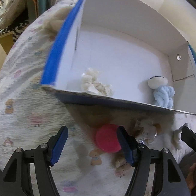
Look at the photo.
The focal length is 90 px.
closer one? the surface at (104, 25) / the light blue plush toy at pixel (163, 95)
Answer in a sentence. Out of the surface at (104, 25) and the light blue plush toy at pixel (163, 95), closest to the camera is the light blue plush toy at pixel (163, 95).
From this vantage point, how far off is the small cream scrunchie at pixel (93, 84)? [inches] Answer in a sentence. Seen from the camera, the small cream scrunchie at pixel (93, 84) lies at a depth of 5.6 inches.
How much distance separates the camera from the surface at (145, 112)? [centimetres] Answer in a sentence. From the lens, the surface at (145, 112) is about 18.8 centimetres away.
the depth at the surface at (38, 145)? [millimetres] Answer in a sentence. In this image, the depth of the surface at (38, 145) is roughly 109 millimetres.
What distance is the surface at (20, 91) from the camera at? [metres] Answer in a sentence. Measured from the camera, the surface at (20, 91) is 0.127 metres away.
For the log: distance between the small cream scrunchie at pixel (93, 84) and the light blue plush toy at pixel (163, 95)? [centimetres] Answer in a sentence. In the real scene, the small cream scrunchie at pixel (93, 84) and the light blue plush toy at pixel (163, 95) are separated by 15.8 centimetres, point to point.
